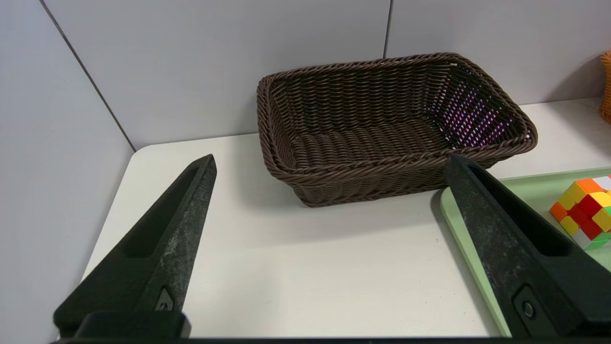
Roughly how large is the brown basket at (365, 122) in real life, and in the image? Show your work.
True size ~ 29.7 cm
Edge pixels: (260, 142), (522, 111)
Apparent size = sqrt((522 - 260)**2 + (142 - 111)**2) = 264 px
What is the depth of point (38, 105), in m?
0.321
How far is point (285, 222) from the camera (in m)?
0.383
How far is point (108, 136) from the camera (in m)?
0.438
